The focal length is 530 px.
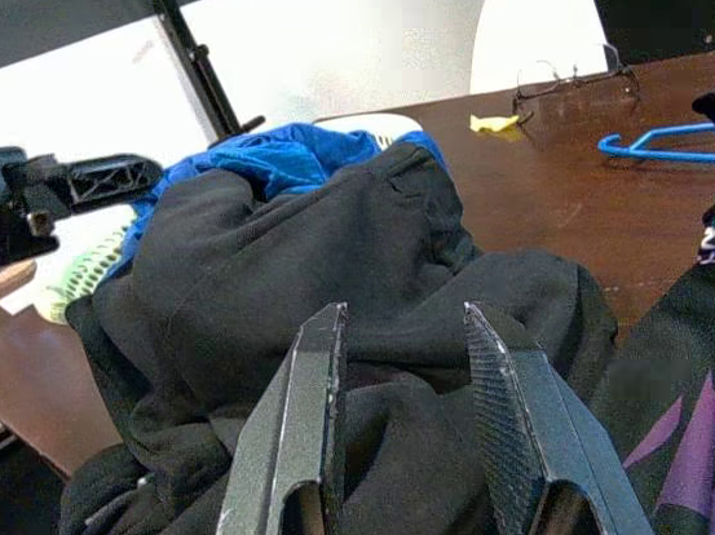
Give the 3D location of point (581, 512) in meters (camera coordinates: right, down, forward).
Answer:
(0.028, 0.030, 0.066)

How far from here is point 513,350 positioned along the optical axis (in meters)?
0.088

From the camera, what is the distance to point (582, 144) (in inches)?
19.07

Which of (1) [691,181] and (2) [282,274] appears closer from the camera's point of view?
(2) [282,274]

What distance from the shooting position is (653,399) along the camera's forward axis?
0.194m

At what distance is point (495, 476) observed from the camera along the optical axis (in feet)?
0.287

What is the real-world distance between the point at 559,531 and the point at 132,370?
24.6 cm

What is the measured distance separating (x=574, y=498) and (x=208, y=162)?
14.25 inches

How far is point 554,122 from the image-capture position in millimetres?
557

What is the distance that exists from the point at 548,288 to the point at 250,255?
13.4 cm

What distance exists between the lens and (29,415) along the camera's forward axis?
39.6 centimetres

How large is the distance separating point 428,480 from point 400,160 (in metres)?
0.180

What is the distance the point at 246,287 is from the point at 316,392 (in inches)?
5.90

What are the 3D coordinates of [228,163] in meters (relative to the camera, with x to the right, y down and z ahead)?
(-0.093, -0.075, 0.376)

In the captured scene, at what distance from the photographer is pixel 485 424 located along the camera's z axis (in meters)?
0.095

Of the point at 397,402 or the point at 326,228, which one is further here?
the point at 326,228

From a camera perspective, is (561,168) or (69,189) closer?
(69,189)

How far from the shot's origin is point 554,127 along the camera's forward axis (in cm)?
54.6

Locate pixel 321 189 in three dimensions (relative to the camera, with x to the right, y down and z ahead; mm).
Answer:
(-18, -39, 260)

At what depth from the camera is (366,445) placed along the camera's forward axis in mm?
174

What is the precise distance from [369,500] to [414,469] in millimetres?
17

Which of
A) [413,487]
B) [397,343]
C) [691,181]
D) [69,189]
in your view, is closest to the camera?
[413,487]

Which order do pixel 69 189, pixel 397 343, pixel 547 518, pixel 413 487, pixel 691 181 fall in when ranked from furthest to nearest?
pixel 691 181 > pixel 69 189 > pixel 397 343 > pixel 413 487 > pixel 547 518
